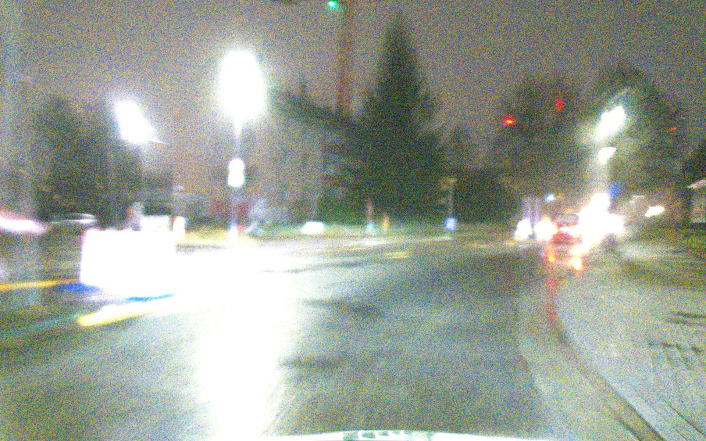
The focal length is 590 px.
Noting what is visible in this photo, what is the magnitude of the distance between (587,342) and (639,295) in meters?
5.69

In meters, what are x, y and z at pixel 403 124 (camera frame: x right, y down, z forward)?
(4.02, -7.91, 53.45)

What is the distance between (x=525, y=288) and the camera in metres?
12.8

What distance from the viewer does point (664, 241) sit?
3452 centimetres

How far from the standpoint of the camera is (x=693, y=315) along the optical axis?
959 centimetres

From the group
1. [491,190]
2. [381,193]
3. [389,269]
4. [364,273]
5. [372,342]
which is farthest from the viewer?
[491,190]

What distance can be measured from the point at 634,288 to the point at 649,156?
25.8 metres

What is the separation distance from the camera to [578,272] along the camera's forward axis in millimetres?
16990

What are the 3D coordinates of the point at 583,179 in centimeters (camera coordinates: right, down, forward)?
(1372, -219, 3624)

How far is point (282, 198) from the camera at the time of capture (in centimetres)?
4797

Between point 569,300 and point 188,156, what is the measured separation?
139 feet

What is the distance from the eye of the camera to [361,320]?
8234mm

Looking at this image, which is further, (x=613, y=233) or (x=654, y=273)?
(x=613, y=233)

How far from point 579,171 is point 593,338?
1223 inches

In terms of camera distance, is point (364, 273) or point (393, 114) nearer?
point (364, 273)

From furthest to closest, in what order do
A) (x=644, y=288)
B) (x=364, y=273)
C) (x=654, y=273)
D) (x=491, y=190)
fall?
(x=491, y=190) > (x=654, y=273) > (x=364, y=273) > (x=644, y=288)

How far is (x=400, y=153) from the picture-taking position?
53.1 meters

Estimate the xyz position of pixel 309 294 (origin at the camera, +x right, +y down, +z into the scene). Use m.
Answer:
(-0.90, 1.36, 10.96)

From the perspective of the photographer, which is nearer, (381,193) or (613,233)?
(613,233)

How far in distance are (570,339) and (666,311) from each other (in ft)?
11.2

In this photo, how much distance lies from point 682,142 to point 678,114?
1.86 meters

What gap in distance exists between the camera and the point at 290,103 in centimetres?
5085

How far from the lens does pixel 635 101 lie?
37596mm
